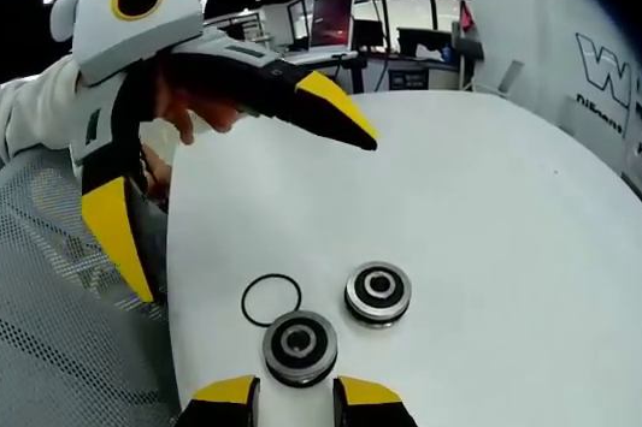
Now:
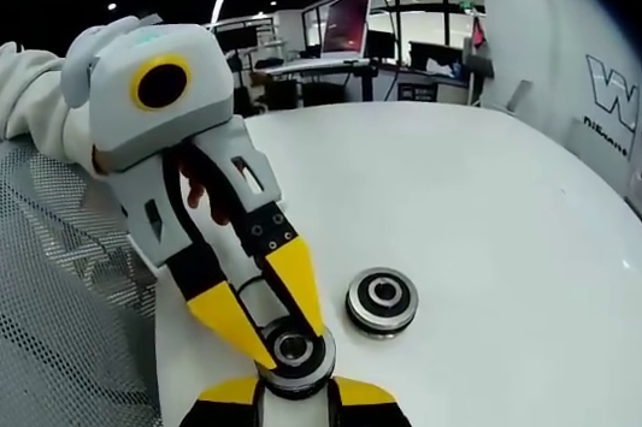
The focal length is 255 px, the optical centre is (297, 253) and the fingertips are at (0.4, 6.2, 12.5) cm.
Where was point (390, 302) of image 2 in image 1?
[385, 294]
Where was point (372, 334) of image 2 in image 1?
[370, 324]
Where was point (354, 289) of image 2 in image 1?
[351, 282]
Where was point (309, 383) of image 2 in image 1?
[313, 372]
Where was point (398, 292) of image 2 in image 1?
[392, 285]
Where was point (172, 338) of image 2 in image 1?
[186, 336]
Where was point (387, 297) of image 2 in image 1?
[381, 289]
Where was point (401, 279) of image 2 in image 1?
[395, 272]
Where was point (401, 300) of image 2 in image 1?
[395, 291]
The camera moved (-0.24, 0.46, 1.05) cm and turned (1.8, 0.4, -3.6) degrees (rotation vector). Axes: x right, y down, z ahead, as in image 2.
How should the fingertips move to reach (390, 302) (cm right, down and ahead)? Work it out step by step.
Same point in image 1: (385, 294)
Lens distortion: small
Corrected for the turn = (385, 294) rotated by (-1.8, -0.4, 3.6) degrees = (381, 308)
Shift in x = 381 - 390 = -9 px, too small to triangulate
Depth ~ 13.2 cm
Right of the camera ~ 5.2 cm
Down from the camera ~ 2.7 cm
From the fingertips = (right, down, depth) - fingertips = (5.2, 2.7, 13.2) - (0.4, 6.2, 12.5) = (4.8, -3.5, 0.7) cm
Between the fingers? no
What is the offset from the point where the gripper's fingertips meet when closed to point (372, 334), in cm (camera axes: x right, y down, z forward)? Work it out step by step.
Same point in image 1: (370, 324)
Lens distortion: small
Corrected for the turn = (370, 324) rotated by (-1.8, -0.4, 3.6) degrees = (364, 337)
Shift in x = 364 - 372 = -8 px, too small to triangulate
Depth ~ 13.6 cm
Right of the camera ~ 4.3 cm
Down from the camera ~ 4.7 cm
From the fingertips = (right, down, depth) - fingertips = (4.3, 4.7, 13.6) - (0.4, 6.2, 12.5) = (3.9, -1.5, 1.1) cm
Between the fingers? maybe
